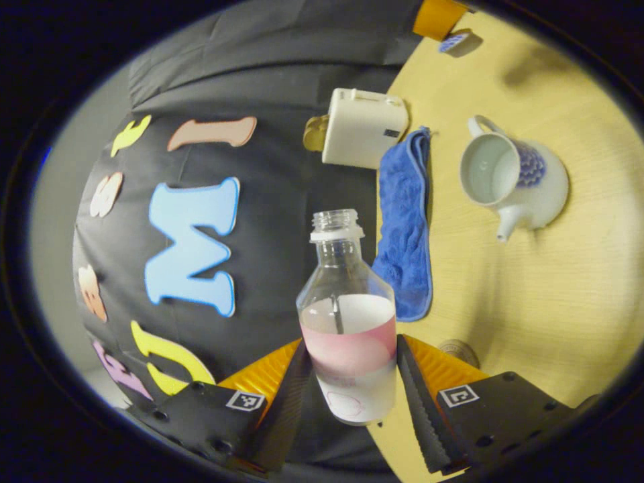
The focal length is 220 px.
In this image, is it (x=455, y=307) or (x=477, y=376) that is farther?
(x=455, y=307)

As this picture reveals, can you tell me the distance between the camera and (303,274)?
489 millimetres

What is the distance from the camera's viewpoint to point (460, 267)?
0.214 m

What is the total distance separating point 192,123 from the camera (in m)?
0.399

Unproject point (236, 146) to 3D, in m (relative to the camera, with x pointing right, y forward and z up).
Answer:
(-0.211, 0.440, 0.256)

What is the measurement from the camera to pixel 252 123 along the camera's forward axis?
0.424 metres

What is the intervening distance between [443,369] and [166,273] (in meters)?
0.598

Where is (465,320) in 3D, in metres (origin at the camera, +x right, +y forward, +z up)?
(0.162, 0.189, -0.104)

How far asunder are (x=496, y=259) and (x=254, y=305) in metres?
0.474

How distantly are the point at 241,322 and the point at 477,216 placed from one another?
1.699 ft

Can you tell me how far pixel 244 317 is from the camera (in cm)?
45.8

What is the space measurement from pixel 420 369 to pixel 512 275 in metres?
0.144

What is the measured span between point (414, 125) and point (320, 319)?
1.273ft

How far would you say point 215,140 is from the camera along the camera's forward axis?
0.425 meters

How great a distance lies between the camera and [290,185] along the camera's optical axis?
0.498 m

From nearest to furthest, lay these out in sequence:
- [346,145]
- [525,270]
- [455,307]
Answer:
[525,270] < [455,307] < [346,145]

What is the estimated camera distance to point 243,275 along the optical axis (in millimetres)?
473

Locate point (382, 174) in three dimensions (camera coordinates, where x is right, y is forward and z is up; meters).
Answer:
(0.113, 0.379, 0.145)

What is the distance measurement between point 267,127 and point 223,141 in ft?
0.375

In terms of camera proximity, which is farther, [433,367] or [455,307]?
[455,307]

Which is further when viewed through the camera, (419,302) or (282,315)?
(282,315)

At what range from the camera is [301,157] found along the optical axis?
1.579 feet

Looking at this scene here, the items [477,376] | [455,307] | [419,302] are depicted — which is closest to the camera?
[477,376]
